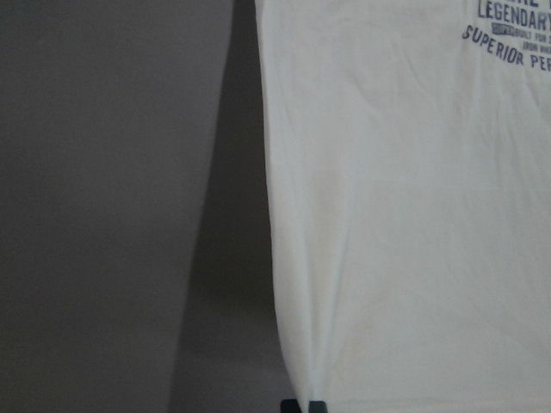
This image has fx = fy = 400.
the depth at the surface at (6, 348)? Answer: 18.4 centimeters
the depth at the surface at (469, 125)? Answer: 26.0 centimeters
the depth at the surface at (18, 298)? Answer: 18.6 centimeters
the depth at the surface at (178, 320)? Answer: 20.4 centimeters
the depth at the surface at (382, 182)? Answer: 24.1 centimeters
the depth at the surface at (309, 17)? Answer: 23.4 centimeters
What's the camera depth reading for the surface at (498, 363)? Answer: 25.5 centimeters
